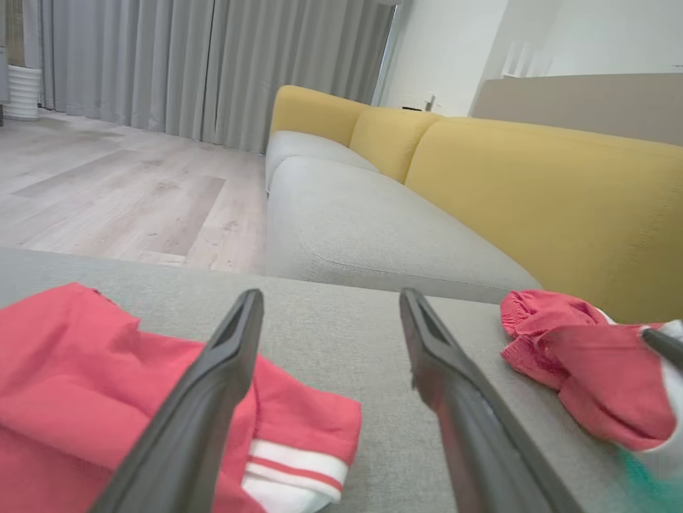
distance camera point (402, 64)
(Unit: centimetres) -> approx. 277.8 centimetres
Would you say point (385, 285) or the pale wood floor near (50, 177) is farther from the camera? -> the pale wood floor near (50, 177)
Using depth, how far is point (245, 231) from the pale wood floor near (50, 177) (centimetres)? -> approx. 91.2 centimetres
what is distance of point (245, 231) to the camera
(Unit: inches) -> approx. 57.9 inches
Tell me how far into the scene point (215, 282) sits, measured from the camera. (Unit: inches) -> approx. 14.0 inches
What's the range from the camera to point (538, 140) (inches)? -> approx. 37.9 inches
